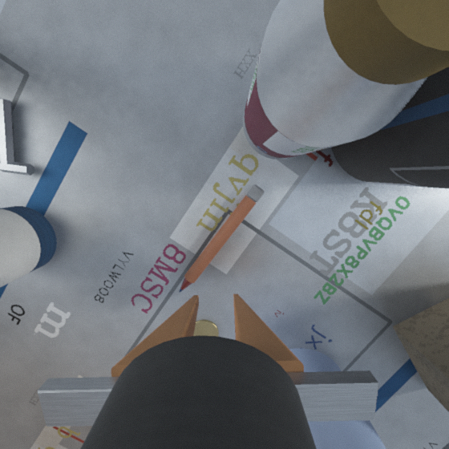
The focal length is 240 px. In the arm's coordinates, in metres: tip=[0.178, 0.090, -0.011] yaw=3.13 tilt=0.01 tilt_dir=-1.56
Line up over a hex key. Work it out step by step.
Hex key: pixel (9, 143)
Spot straight below the gripper: (217, 283)
Gap right in the image ≈ -0.126 m
Gap up in the image ≈ 0.101 m
Image right, in the arm's axes = (cos(yaw), sin(yaw)) = (cos(3.13), sin(3.13)) = (-1.000, 0.012)
Image up, in the arm's axes = (-sin(yaw), cos(yaw)) = (-0.012, -1.000)
Move = gap right × image right + gap up × image up = -0.126 × (-1.000, 0.012) + 0.101 × (-0.012, -1.000) = (0.125, -0.103) m
New position = tip + move = (0.178, 0.090) + (0.125, -0.103) = (0.303, -0.013) m
Distance to move = √(0.125² + (-0.103)²) = 0.162 m
Lined up to begin with (within 0.02 m)? 0.162 ≥ 0.02, so no
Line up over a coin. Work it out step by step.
Coin: pixel (205, 328)
Spot straight below the gripper: (217, 283)
Gap right in the image ≈ -0.011 m
Gap up in the image ≈ -0.035 m
Image right, in the arm's axes = (cos(yaw), sin(yaw)) = (cos(3.13), sin(3.13)) = (-1.000, 0.012)
Image up, in the arm's axes = (-sin(yaw), cos(yaw)) = (-0.012, -1.000)
Move = gap right × image right + gap up × image up = -0.011 × (-1.000, 0.012) + (-0.035) × (-0.012, -1.000) = (0.011, 0.035) m
New position = tip + move = (0.178, 0.090) + (0.011, 0.035) = (0.189, 0.125) m
Distance to move = √(0.011² + 0.035²) = 0.037 m
Lined up to begin with (within 0.02 m)? 0.037 ≥ 0.02, so no
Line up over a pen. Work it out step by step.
Pen: pixel (222, 236)
Spot straight below the gripper: (217, 283)
Gap right in the image ≈ 0.006 m
Gap up in the image ≈ 0.037 m
Image right, in the arm's axes = (cos(yaw), sin(yaw)) = (cos(3.13), sin(3.13)) = (-1.000, 0.012)
Image up, in the arm's axes = (-sin(yaw), cos(yaw)) = (-0.012, -1.000)
Move = gap right × image right + gap up × image up = 0.006 × (-1.000, 0.012) + 0.037 × (-0.012, -1.000) = (-0.006, -0.037) m
New position = tip + move = (0.178, 0.090) + (-0.006, -0.037) = (0.172, 0.053) m
Distance to move = √((-0.006)² + (-0.037)²) = 0.037 m
Lined up to begin with (within 0.02 m)? 0.037 ≥ 0.02, so no
